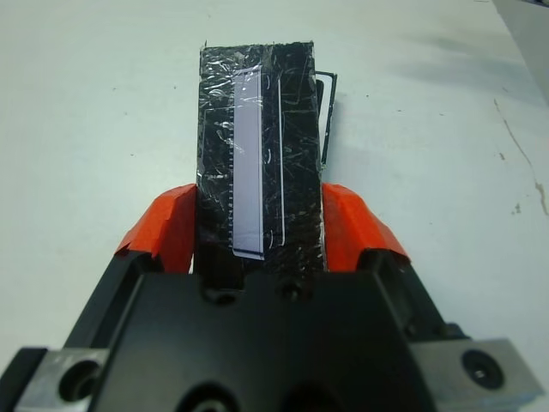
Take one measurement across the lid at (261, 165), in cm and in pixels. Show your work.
Actual span ≈ 5.7 cm
Opposite edges: (198, 168), (320, 163)
Span in pixels = √((320 - 198)² + (168 - 163)²) = 122 px
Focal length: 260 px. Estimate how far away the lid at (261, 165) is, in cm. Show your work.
Distance = focal length × actual span / span in pixels = 260 × 5.7 / 122 = 12.1 cm
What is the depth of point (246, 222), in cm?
11.4
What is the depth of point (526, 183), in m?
0.19
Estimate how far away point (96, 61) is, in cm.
25.9
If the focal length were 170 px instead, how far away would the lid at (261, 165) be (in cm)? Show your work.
Distance = focal length × actual span / span in pixels = 170 × 5.7 / 122 = 7.9 cm
